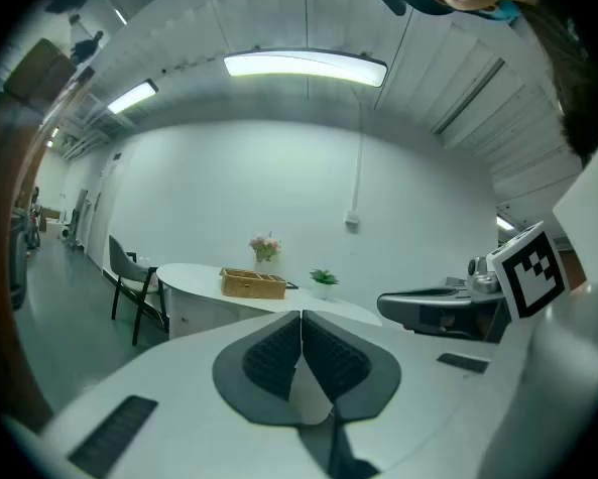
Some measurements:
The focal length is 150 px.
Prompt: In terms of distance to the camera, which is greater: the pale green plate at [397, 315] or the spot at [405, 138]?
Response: Not in frame

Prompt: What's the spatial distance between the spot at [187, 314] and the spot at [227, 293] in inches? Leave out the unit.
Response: 9.9

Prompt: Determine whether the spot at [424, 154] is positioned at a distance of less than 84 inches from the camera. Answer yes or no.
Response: Yes

